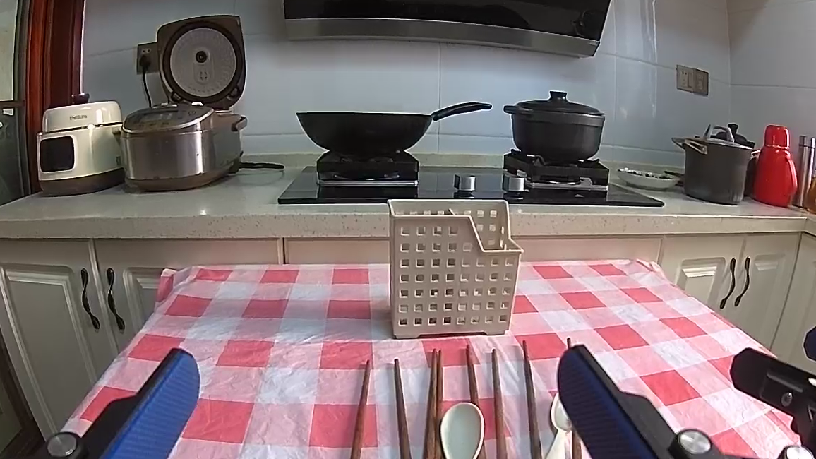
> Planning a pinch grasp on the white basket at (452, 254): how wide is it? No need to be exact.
approx. 143 mm
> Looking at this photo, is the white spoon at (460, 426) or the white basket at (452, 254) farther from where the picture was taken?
the white basket
